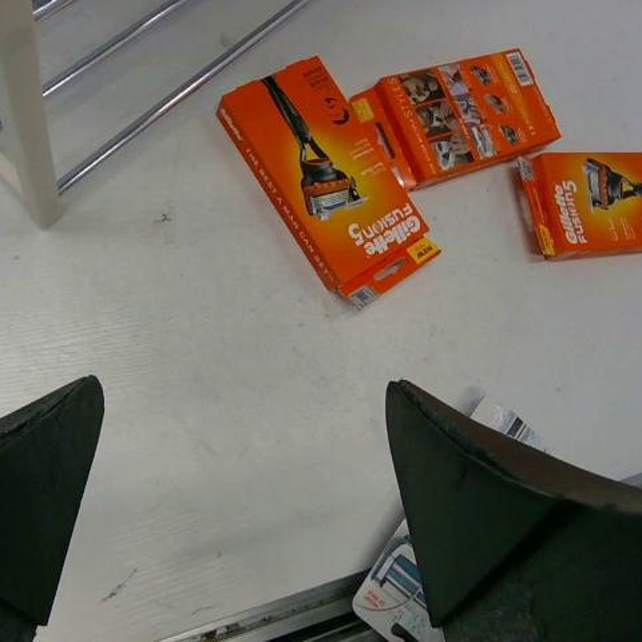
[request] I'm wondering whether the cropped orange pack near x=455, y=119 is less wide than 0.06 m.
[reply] no
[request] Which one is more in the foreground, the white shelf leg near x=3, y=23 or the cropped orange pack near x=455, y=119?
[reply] The white shelf leg sits closer.
